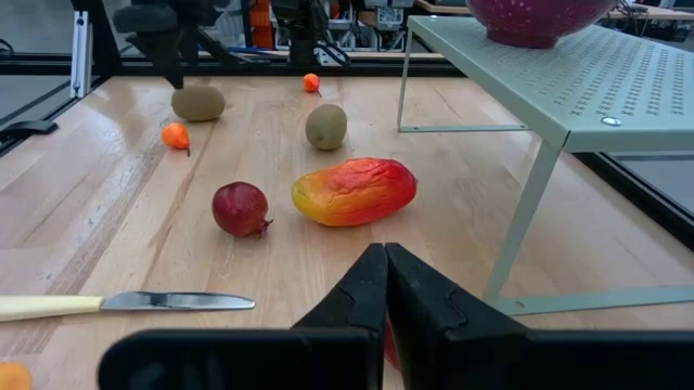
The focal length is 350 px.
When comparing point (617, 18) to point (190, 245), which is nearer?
point (190, 245)

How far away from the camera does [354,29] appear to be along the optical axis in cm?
228.7

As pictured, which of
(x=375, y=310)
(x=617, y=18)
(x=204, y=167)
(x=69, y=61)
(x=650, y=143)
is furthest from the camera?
(x=617, y=18)

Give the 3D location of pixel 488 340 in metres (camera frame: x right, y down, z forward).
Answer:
(0.017, 0.018, 0.042)

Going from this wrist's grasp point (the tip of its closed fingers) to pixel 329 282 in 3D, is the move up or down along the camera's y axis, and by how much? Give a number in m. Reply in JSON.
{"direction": "down", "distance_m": 0.053}

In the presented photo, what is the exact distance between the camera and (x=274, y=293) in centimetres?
27.6

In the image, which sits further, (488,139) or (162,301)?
(488,139)

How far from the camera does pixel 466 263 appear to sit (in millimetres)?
309

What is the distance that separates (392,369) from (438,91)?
0.56m

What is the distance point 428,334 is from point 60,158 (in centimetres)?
52.0

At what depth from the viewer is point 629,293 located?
0.29 metres

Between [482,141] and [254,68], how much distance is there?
0.45 meters

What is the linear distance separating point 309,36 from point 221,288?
0.54m

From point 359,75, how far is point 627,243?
1.780 feet

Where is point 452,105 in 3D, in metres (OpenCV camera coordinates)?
(0.180, -0.157, 0.608)

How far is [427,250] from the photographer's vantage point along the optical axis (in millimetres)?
320

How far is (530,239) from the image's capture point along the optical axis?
33.8 centimetres

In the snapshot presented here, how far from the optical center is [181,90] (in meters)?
0.49

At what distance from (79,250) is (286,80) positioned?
47.9 centimetres

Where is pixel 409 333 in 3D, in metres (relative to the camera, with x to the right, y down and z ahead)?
(0.013, 0.030, 0.076)

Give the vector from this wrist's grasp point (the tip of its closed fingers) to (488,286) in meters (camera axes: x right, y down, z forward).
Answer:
(0.094, 0.050, 0.153)

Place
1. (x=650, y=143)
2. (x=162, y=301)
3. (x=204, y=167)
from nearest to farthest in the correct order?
(x=650, y=143)
(x=162, y=301)
(x=204, y=167)

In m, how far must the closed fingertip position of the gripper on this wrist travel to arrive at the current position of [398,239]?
0.23

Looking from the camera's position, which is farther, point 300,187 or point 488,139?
point 488,139

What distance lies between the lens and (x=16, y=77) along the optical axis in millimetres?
636

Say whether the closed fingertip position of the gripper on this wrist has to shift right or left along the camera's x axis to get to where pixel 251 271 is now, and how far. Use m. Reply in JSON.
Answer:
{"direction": "left", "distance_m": 0.093}

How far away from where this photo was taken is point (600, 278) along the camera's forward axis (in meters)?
0.30
